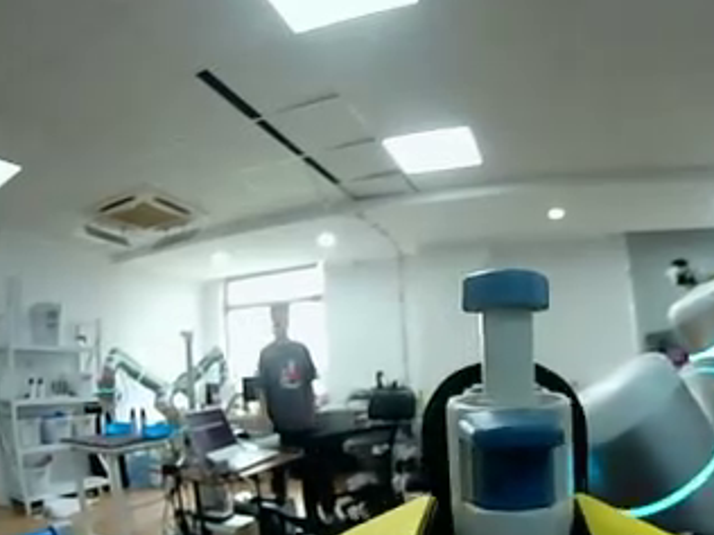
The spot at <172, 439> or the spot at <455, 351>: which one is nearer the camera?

spot at <172, 439>

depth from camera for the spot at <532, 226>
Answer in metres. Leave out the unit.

4.73

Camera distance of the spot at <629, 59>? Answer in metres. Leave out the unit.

2.10

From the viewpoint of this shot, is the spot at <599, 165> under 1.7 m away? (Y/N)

N

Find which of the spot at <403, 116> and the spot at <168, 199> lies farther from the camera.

spot at <168, 199>

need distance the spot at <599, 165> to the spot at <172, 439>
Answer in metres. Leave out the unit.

3.74

